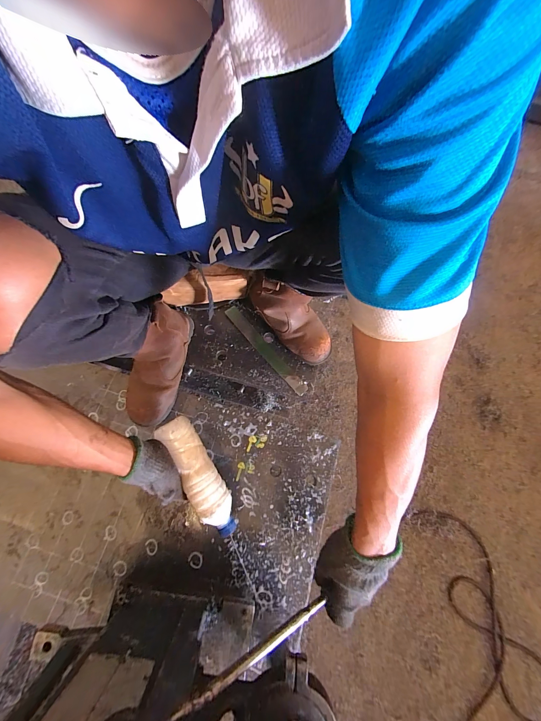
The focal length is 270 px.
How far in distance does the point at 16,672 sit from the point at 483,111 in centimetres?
197.8

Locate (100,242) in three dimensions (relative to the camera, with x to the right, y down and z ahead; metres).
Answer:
(-0.172, -0.120, 0.272)

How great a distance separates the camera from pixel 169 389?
0.575 meters

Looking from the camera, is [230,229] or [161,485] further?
[161,485]

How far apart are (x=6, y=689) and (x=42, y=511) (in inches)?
48.11

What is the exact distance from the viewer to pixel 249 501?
0.569 metres

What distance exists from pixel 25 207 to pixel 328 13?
0.829ft

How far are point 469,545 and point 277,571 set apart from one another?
1.243m

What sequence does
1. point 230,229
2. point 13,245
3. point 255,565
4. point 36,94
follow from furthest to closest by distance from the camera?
1. point 255,565
2. point 230,229
3. point 13,245
4. point 36,94

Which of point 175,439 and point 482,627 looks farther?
point 482,627

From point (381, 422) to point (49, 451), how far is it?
0.350 m

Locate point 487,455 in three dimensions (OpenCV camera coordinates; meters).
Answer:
(1.086, 0.473, 1.360)

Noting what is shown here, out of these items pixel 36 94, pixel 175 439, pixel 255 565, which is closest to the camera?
pixel 36 94

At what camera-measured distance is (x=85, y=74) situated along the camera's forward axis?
12.5cm

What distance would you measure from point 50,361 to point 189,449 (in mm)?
264

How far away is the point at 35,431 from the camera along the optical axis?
0.925ft

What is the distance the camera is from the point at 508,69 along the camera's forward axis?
11.3 centimetres

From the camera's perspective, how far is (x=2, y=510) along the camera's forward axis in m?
0.543

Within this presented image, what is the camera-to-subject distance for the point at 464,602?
121.1 cm

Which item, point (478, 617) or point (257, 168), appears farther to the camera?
point (478, 617)

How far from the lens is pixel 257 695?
0.332 m

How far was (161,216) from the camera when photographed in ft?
0.791

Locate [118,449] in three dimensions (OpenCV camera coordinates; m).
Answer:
(-0.211, 0.123, 0.373)
